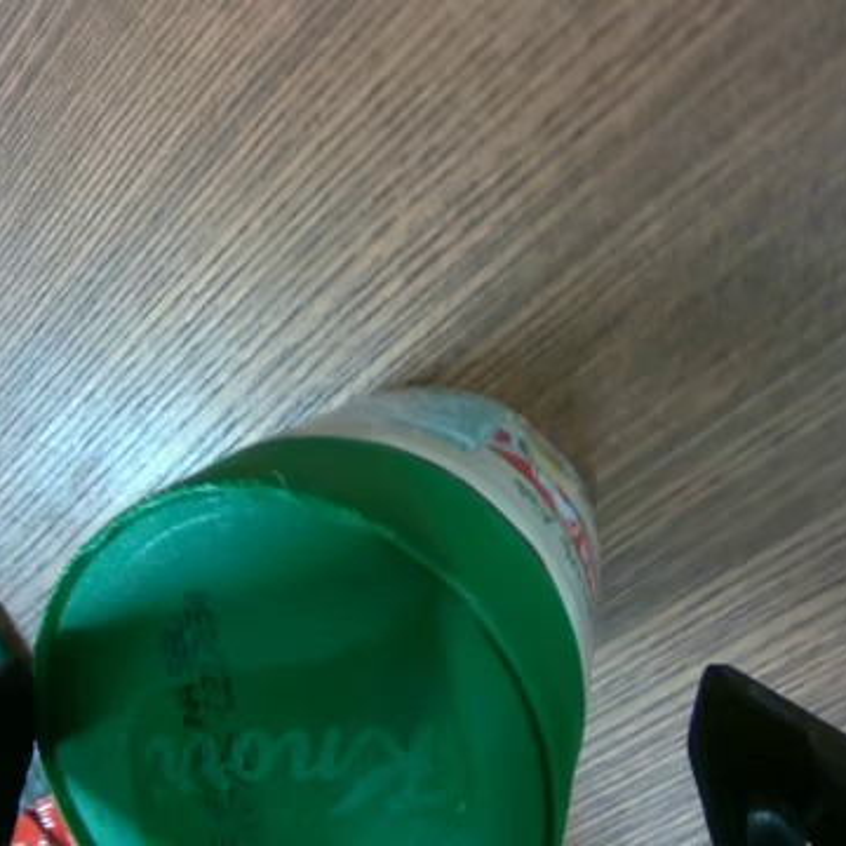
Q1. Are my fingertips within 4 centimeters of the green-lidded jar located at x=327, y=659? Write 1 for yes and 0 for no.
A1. 1

